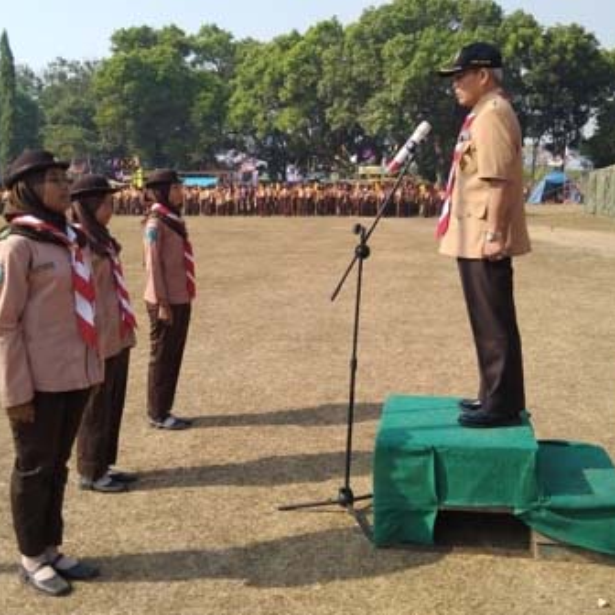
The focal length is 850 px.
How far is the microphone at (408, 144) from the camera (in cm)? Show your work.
Edge pixels: (429, 122), (390, 172)
Physical span across the view ≈ 35.4 cm
Apparent span = √((429 − 390)² + (172 − 122)²) = 63 px
Distance = focal length × physical span ÷ apparent span = 850 × 35.4 ÷ 63 = 477.6 cm
